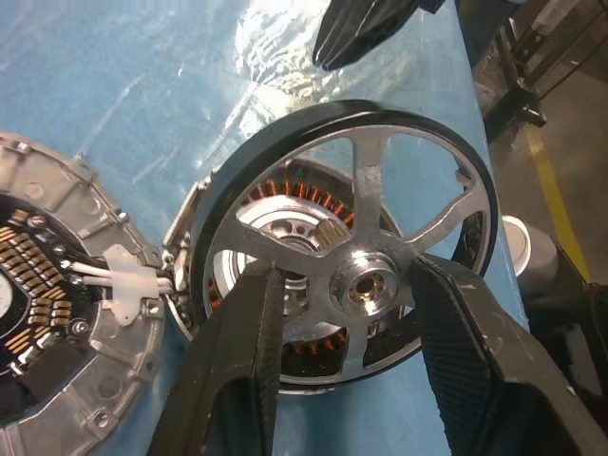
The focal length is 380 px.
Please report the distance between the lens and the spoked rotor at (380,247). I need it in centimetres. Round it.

10 centimetres.

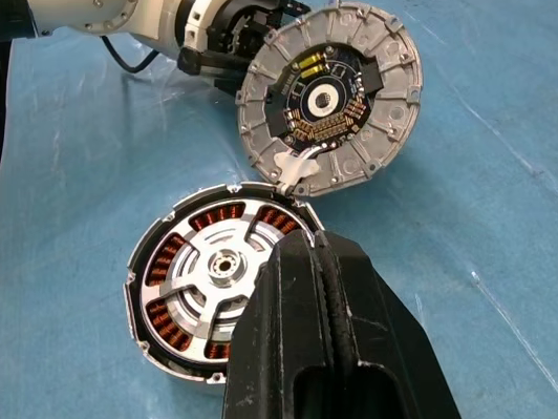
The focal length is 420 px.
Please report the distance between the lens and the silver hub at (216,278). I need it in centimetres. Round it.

17 centimetres.

